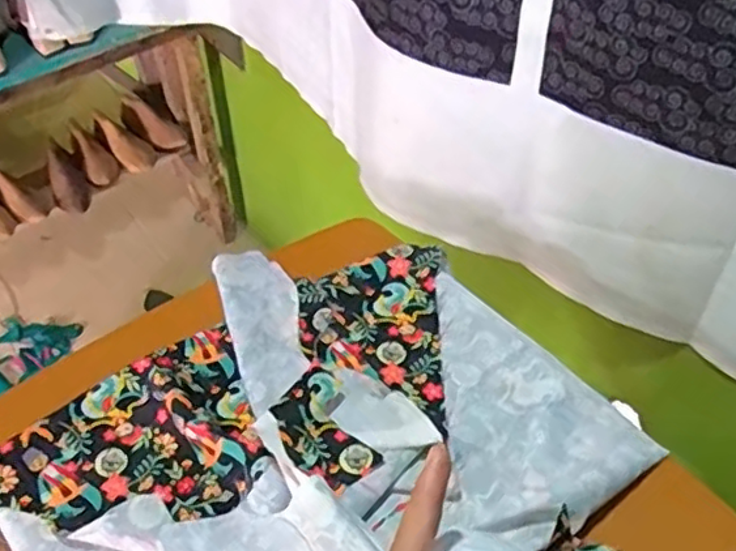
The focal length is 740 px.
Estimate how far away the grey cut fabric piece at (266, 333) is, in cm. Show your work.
Edges: (227, 253), (267, 412)
True size ≈ 16.1 cm
Size in pixels = √((267 - 227)² + (412 - 253)²) = 164 px
Depth = focal length · true size / size in pixels = 740 · 16.1 / 164 = 72.6 cm
